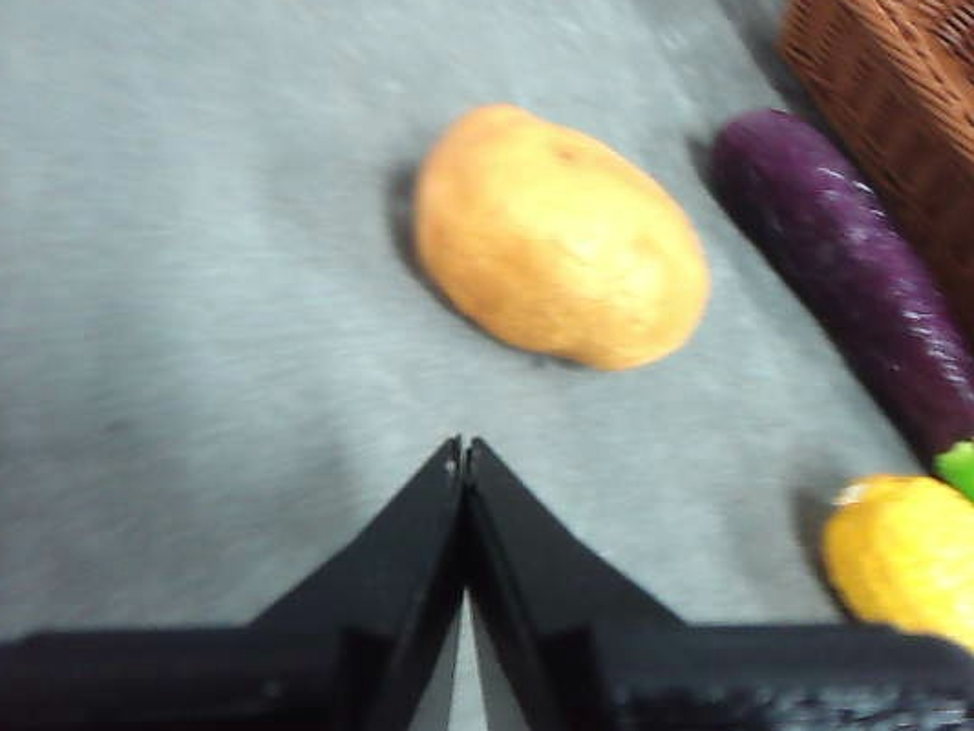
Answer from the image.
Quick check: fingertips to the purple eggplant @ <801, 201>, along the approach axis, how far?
Approximately 18.5 cm.

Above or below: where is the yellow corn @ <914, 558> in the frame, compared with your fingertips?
The yellow corn @ <914, 558> appears below the fingertips in the frame.

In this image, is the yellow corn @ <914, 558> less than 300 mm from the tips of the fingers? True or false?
true

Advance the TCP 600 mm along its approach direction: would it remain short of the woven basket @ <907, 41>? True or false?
false

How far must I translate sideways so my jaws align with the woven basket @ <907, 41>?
That's 18.6 cm right.

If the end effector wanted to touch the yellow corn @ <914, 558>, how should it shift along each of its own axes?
Go 12.2 cm right, 7.3 cm down and 7.2 cm forward.

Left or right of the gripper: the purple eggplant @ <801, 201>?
right

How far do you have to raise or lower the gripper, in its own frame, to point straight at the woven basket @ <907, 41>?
Shift 5.1 cm up.

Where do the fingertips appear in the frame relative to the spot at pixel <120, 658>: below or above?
In the frame, the fingertips are above the spot at pixel <120, 658>.

